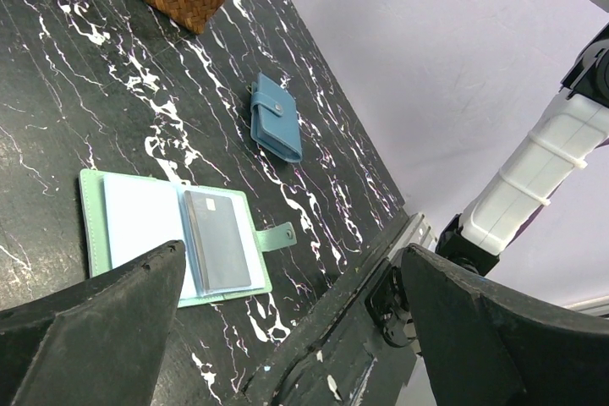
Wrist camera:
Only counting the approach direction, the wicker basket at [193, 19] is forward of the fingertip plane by 34.5 cm.
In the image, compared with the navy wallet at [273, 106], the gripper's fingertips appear lower.
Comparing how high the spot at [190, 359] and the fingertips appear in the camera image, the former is lower.
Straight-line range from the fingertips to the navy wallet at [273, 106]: 33.5 cm.
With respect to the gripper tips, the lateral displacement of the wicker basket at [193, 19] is 11.6 cm to the left.
